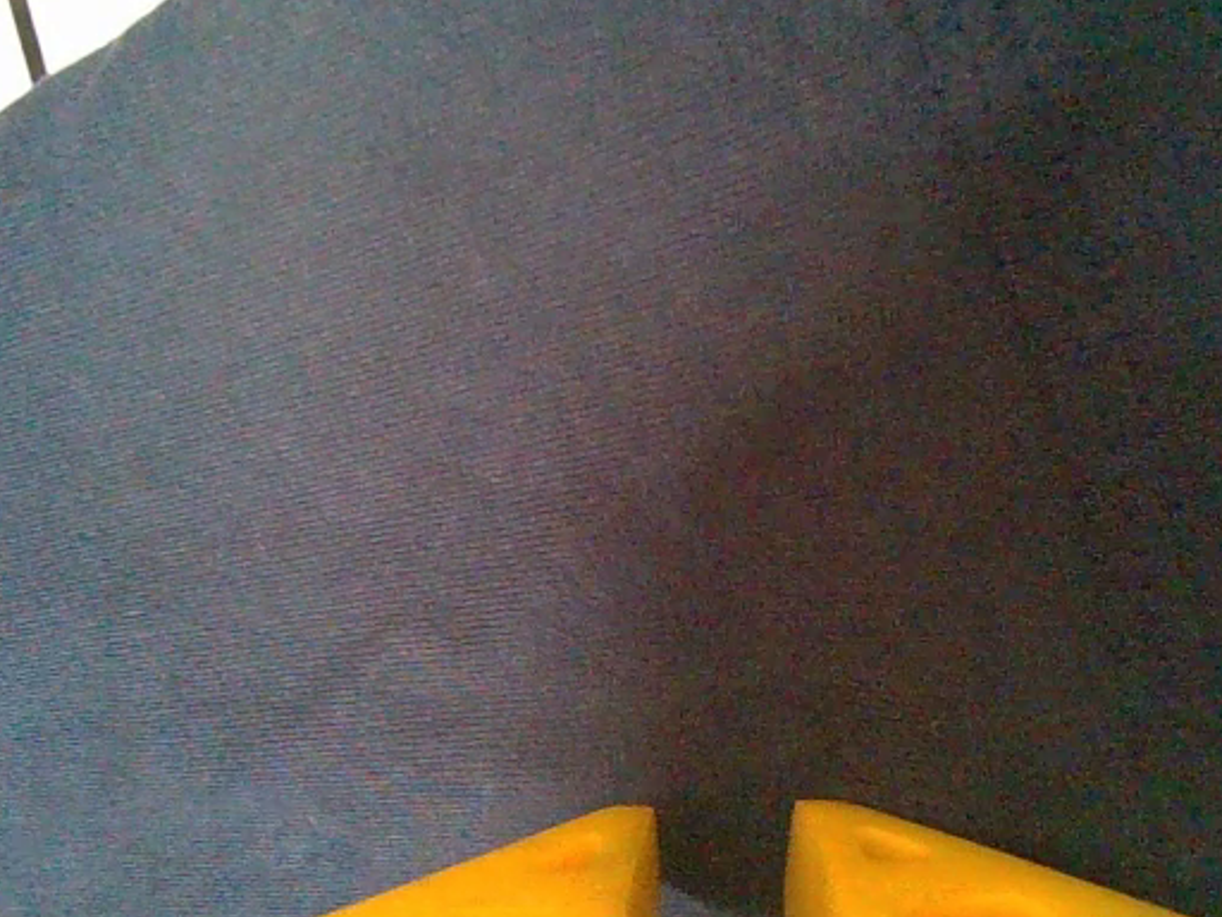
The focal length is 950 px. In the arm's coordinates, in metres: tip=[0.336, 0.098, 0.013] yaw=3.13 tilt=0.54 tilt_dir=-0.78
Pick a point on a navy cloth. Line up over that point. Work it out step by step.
Navy cloth: at (717, 373)
Spot straight below the gripper: (740, 839)
Error right in the image ~ -0.002 m
Error up in the image ~ 0.047 m
Image right, in the arm's axes = (cos(yaw), sin(yaw)) = (cos(3.13), sin(3.13)) = (-1.000, 0.012)
Image up, in the arm's axes = (-sin(yaw), cos(yaw)) = (-0.012, -1.000)
Move = error right * image right + error up * image up = -0.002 * (-1.000, 0.012) + 0.047 * (-0.012, -1.000) = (0.001, -0.047) m
Goal = tip + move = (0.336, 0.098) + (0.001, -0.047) = (0.337, 0.051) m
Distance to move = sqrt(0.001**2 + (-0.047)**2) = 0.047 m
Lined up before moving (within 0.02 m)? 0.047 >= 0.02, so no
